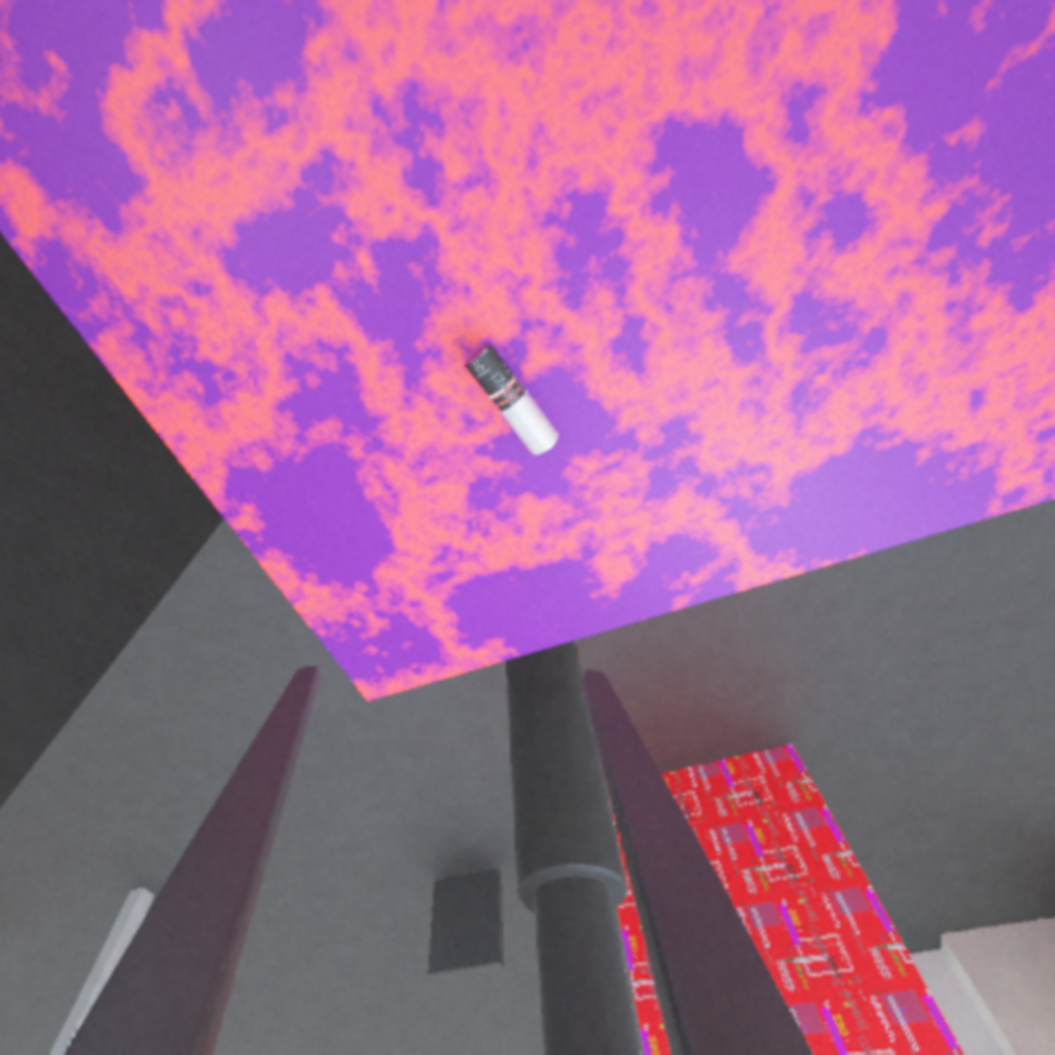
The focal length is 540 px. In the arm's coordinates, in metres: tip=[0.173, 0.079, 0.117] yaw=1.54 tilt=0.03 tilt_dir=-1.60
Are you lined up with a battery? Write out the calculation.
Battery: pixel (511, 398)
Going straight down, the gripper lands at: (463, 486)
Offset right in the image ~ 0.019 m
Offset up in the image ~ 0.049 m
Image right, in the arm's axes = (cos(yaw), sin(yaw)) = (cos(1.54), sin(1.54)) = (0.031, 1.000)
Image up, in the arm's axes = (-sin(yaw), cos(yaw)) = (-1.000, 0.031)
Move = offset right * image right + offset up * image up = 0.019 * (0.031, 1.000) + 0.049 * (-1.000, 0.031) = (-0.048, 0.021) m
Target = tip + move = (0.173, 0.079) + (-0.048, 0.021) = (0.125, 0.100) m
Length of the move = sqrt((-0.048)**2 + 0.021**2) = 0.052 m
Lined up (within 0.02 m)? 0.052 >= 0.02, so no
